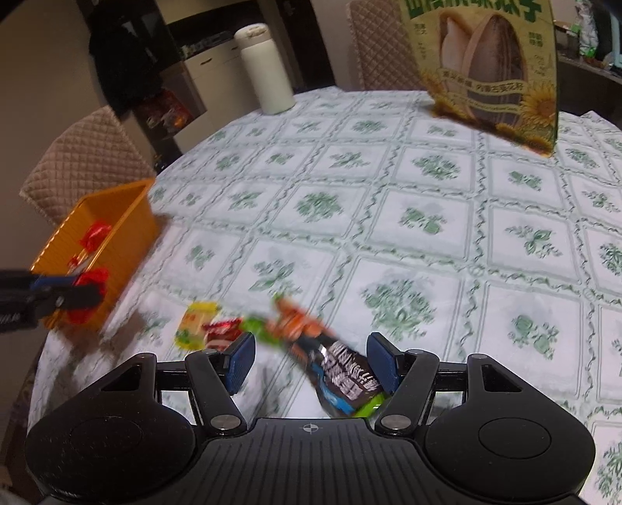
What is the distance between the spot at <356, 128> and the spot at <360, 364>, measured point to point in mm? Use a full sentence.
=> distance from the spot at <356, 128> to the spot at <360, 364> is roughly 342 mm
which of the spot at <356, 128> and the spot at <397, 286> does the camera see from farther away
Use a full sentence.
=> Between the spot at <397, 286> and the spot at <356, 128>, the one that lies farther from the camera is the spot at <356, 128>.
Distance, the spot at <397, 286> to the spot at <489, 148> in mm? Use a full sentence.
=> As the crow flies, the spot at <397, 286> to the spot at <489, 148> is 224 mm.
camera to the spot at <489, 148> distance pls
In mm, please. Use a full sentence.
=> The distance from the camera to the spot at <489, 148> is 273 mm.
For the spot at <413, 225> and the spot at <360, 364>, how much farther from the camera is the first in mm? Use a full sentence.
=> Behind the spot at <360, 364>, at a greater camera distance, sits the spot at <413, 225>, by 103 mm.
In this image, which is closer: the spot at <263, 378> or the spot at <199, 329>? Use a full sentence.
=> Between the spot at <263, 378> and the spot at <199, 329>, the one that comes first in depth is the spot at <263, 378>.
